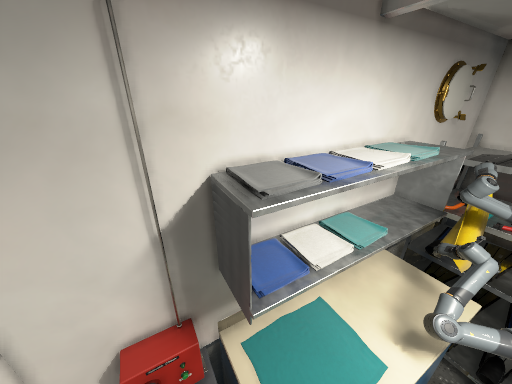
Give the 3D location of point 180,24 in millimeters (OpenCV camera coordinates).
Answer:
(-191, -423, 537)

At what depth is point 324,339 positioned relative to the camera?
992 mm

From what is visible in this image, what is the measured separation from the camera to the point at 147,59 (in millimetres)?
529

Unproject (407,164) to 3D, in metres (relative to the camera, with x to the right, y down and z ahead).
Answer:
(0.584, -0.106, 0.820)

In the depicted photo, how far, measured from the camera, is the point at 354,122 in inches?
38.77

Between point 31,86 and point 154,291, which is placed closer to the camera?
point 31,86

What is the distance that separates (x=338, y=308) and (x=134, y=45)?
1.376 meters

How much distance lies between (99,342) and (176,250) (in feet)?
1.339

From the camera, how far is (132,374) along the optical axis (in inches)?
27.94

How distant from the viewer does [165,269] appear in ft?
2.514

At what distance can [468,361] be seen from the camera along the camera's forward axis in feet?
5.199

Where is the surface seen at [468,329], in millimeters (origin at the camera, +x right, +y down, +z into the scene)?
(780, 505, 781)

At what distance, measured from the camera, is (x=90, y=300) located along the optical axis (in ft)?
2.205

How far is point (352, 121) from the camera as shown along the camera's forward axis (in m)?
0.976

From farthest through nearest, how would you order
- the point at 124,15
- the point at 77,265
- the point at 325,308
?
the point at 325,308 → the point at 77,265 → the point at 124,15

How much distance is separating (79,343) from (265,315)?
2.503 feet

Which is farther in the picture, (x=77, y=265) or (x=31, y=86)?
(x=77, y=265)

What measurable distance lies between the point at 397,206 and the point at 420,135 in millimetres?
483

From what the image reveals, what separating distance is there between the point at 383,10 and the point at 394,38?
0.489ft

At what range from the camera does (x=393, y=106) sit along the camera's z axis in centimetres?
108.7

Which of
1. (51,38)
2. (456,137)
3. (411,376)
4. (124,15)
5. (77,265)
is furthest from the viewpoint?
(456,137)

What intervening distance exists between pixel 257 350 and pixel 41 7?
1270mm

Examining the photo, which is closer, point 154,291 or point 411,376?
point 154,291
